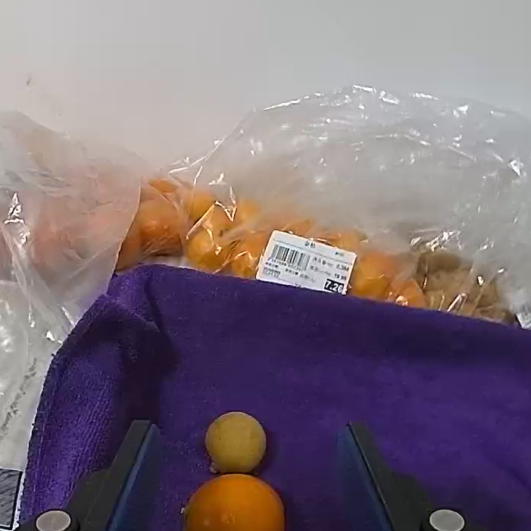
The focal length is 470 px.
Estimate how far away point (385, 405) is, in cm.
23.4
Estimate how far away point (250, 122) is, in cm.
29.5
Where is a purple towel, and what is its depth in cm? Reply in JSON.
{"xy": [409, 387], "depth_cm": 25.0}
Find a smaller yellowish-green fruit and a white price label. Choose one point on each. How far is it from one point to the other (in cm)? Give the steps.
Smaller yellowish-green fruit: pixel (235, 441), depth ≈ 17.4 cm
White price label: pixel (307, 263), depth ≈ 29.4 cm
Offset in the image plane ≈ 9.1 cm
Depth offset = 29.4 - 17.4 = 12.0 cm
Distance = √(offset in the image plane² + depth offset²) = √(9.1² + 12.0²) = 15.1 cm
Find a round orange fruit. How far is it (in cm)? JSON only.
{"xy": [235, 520], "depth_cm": 13.8}
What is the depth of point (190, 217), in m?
0.31
